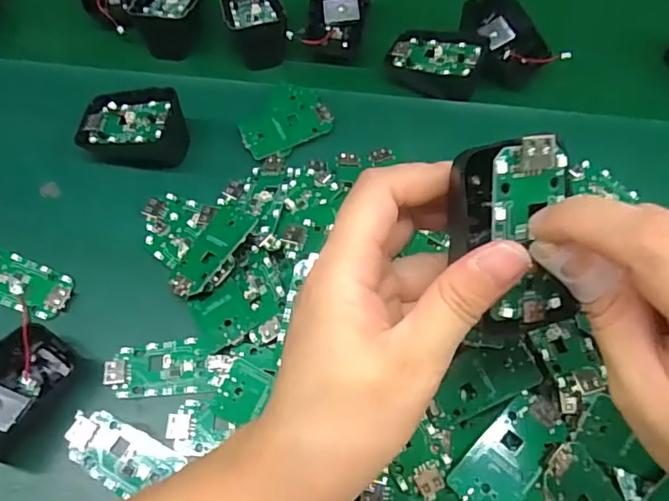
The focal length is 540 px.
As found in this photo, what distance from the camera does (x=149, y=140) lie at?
33.9 cm

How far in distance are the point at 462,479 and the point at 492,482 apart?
0.014 metres

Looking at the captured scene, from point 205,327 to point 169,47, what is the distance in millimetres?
225

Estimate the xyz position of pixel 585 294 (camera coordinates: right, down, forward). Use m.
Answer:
(0.082, 0.014, 0.181)

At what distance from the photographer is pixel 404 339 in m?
0.176

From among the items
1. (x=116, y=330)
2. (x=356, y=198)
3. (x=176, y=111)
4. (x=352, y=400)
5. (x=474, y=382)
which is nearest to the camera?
(x=352, y=400)

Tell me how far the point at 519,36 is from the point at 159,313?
0.325 meters

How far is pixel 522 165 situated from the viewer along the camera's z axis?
0.597ft

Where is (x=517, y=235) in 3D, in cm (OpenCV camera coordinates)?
(6.4, -0.5, 19.0)

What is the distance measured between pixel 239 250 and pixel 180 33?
18.5 centimetres

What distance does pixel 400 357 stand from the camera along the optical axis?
173 mm

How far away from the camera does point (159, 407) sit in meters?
0.297

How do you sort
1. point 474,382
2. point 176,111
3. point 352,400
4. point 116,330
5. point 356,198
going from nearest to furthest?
point 352,400
point 356,198
point 474,382
point 116,330
point 176,111

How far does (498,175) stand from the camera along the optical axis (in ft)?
0.599

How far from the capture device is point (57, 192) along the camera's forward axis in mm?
359

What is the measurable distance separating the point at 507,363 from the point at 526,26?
0.265m

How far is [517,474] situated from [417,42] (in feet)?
0.979

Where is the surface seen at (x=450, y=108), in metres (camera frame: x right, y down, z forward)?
(0.083, -0.102, 0.390)

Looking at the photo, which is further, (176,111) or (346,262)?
(176,111)

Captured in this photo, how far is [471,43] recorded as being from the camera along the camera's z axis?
0.386 metres

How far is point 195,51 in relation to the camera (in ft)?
1.438

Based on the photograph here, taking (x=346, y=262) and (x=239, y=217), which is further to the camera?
(x=239, y=217)

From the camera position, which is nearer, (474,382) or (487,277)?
(487,277)
